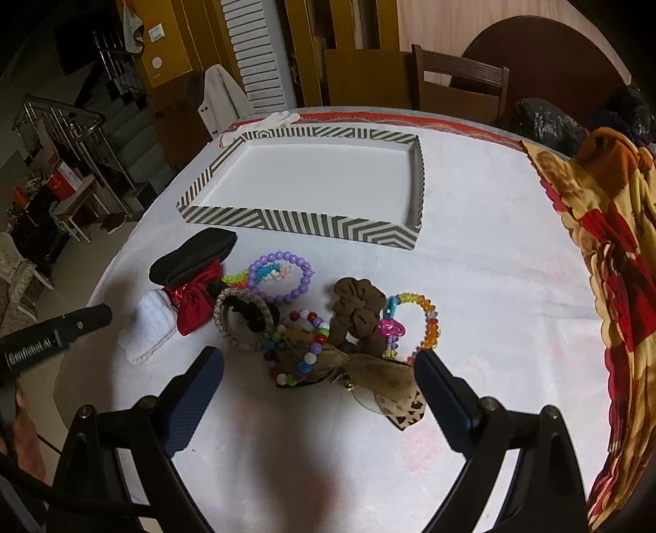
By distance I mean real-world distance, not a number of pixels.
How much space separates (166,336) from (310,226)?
0.666 feet

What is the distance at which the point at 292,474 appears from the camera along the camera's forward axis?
16.1 centimetres

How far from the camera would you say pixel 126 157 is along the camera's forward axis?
1.721m

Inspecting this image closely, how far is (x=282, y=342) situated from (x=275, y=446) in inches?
3.71

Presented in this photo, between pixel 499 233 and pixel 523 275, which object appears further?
pixel 499 233

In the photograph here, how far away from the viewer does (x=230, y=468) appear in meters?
0.166

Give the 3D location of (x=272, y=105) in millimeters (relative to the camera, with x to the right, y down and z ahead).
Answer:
(-210, -822, 963)

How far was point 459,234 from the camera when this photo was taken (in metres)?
0.268

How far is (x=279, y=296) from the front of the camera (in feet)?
0.814

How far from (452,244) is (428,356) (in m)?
0.212

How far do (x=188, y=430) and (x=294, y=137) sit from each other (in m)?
0.464

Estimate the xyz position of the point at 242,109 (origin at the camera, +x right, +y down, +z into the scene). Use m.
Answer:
(-0.312, -0.719, 0.846)

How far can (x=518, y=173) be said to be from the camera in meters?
0.328

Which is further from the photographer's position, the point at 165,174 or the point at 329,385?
the point at 165,174

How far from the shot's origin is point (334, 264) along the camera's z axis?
266 mm

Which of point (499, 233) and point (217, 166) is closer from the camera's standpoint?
point (499, 233)

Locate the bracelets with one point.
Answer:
(283, 276)

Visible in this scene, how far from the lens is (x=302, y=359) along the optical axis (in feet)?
0.642
